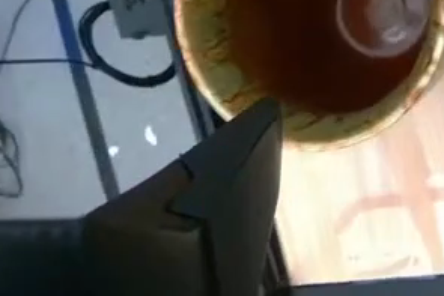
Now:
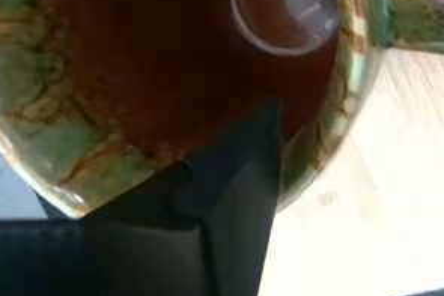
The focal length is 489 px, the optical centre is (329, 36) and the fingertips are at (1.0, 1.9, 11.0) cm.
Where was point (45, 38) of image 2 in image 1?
[224, 8]
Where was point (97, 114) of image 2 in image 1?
[247, 67]
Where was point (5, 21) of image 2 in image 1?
out of view
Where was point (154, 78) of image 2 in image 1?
[282, 54]
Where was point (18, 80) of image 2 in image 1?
[206, 32]
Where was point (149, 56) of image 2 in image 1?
[281, 38]
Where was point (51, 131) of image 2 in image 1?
[221, 69]
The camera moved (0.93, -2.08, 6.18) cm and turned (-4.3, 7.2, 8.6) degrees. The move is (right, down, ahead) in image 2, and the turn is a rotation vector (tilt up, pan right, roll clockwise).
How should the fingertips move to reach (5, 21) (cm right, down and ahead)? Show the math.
Same point in image 1: out of view, so can't triangulate
Depth ≈ 12.3 cm
Right of the camera = (x − centre x) × depth / focal length = (5 − 329) × 12.3 / 489 = -8.1 cm
Down from the camera = (y − centre y) × depth / focal length = (21 − 36) × 12.3 / 489 = -0.4 cm
From the fingertips = (right, down, depth) − fingertips = (-8.1, -0.4, 12.3) − (1.0, 1.9, 11.0) = (-9.1, -2.3, 1.3) cm
Between the fingers? no
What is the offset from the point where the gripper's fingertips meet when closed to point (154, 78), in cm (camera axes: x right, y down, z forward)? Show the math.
Same point in image 1: (282, 54)
Lens distortion: small
Corrected for the turn = (282, 54) rotated by (4.3, -7.2, -8.6) degrees = (220, 29)
Parallax in x = 220 − 154 = 66 px
Pixels from centre = 220 − 329 = -109 px
Depth = (focal length × move right − pixels from centre × move ahead) / parallax = (489 × 0.93 − (-109) × 6.18) / 66 = (454.77 − (-673.62)) / 66 = 1128.39 / 66 = 17.1 cm
Right of the camera = (x − centre x) × depth / focal length = (154 − 329) × 17.1 / 489 = -6.1 cm
Down from the camera = (y − centre y) × depth / focal length = (78 − 36) × 17.1 / 489 = 1.5 cm
From the fingertips = (right, down, depth) − fingertips = (-6.1, 1.5, 17.1) − (1.0, 1.9, 11.0) = (-7.1, -0.4, 6.1) cm
Between the fingers? no
